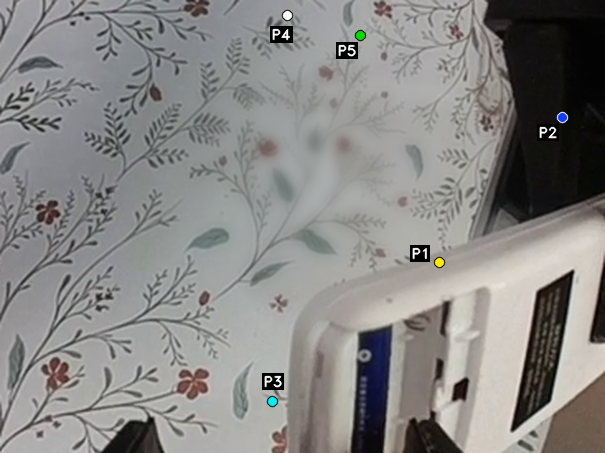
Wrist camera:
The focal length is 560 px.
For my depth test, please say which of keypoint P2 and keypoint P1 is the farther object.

keypoint P2

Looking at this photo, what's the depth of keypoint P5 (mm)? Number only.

422

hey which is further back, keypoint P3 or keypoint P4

keypoint P4

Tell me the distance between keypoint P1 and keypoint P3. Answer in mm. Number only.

234

